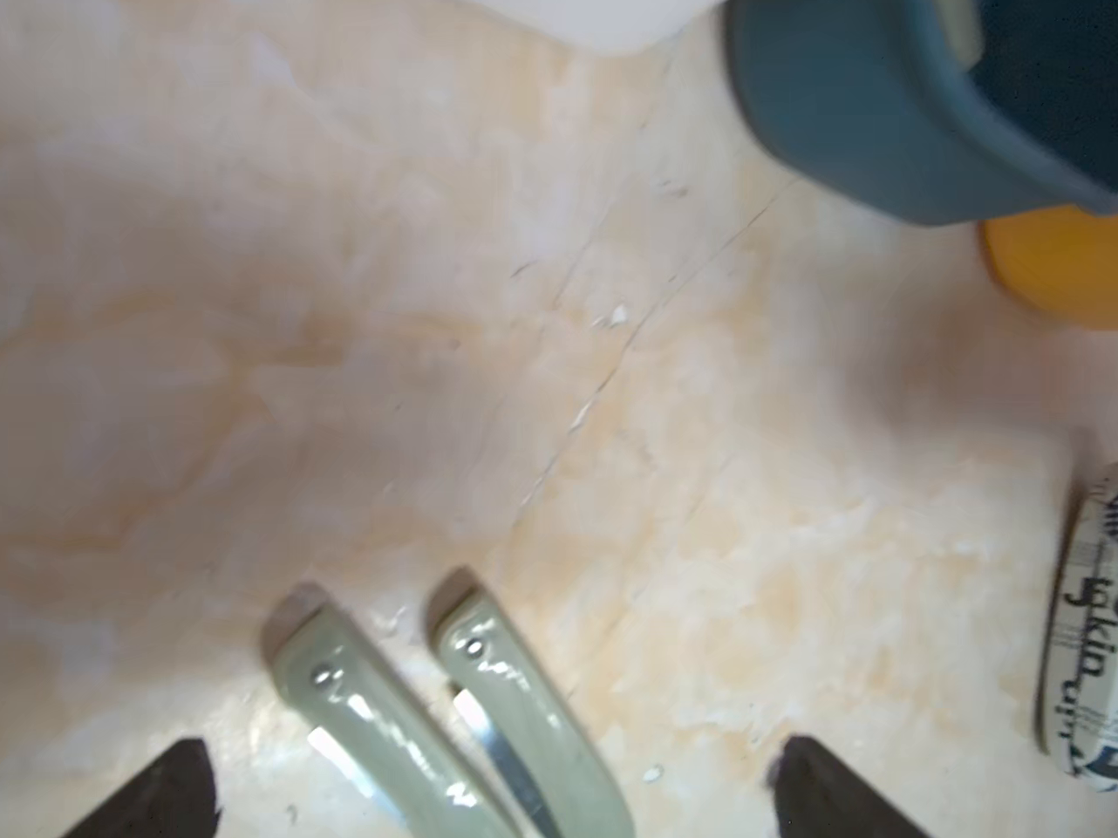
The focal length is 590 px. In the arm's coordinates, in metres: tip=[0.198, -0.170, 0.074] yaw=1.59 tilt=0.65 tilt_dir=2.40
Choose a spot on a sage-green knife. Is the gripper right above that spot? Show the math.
Sage-green knife: at (380, 739)
Where the gripper would land: (378, 645)
Offset right in the image: about 0.000 m
Offset up in the image: about -0.019 m
Image right, in the arm's axes = (cos(yaw), sin(yaw)) = (cos(1.59), sin(1.59)) = (-0.019, 1.000)
Image up, in the arm's axes = (-sin(yaw), cos(yaw)) = (-1.000, -0.019)
Move = offset right * image right + offset up * image up = 0.000 * (-0.019, 1.000) + (-0.019) * (-1.000, -0.019) = (0.019, 0.000) m
Target = tip + move = (0.198, -0.170) + (0.019, 0.000) = (0.217, -0.170) m
Distance to move = sqrt(0.019^2 + 0.000^2) = 0.019 m
Lined up (within 0.02 m)? 0.019 < 0.02, so yes
